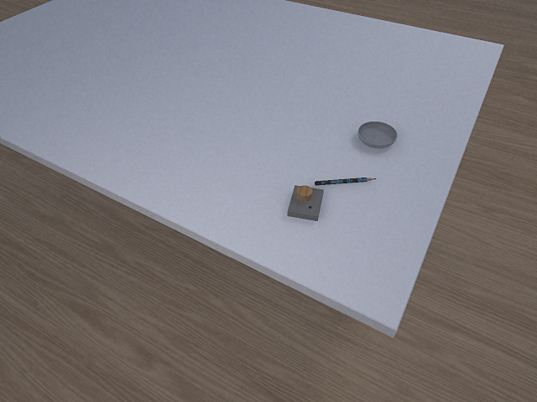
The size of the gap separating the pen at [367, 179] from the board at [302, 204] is 2 centimetres.
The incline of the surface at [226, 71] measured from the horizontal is 0 degrees.
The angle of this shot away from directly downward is 43 degrees.
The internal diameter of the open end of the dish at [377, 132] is 9 centimetres.
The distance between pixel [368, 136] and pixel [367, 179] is 16 centimetres.
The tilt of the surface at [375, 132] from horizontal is 1 degree.
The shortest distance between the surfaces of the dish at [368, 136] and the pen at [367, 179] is 10 centimetres.
